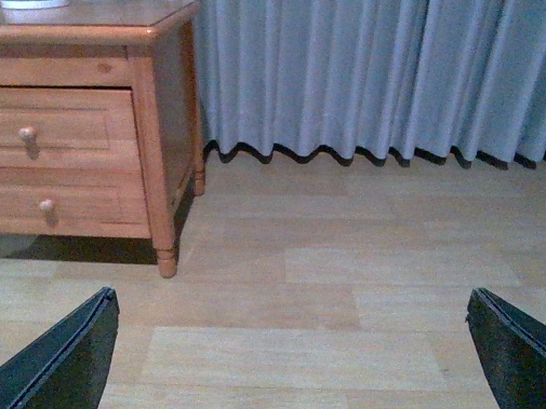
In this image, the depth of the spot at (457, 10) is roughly 98 cm.
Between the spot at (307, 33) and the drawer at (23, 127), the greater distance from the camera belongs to the spot at (307, 33).
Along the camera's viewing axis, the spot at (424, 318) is 83 cm out.
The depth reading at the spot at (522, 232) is 109 cm.
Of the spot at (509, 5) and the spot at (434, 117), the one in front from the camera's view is the spot at (509, 5).
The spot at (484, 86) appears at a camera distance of 104 cm.
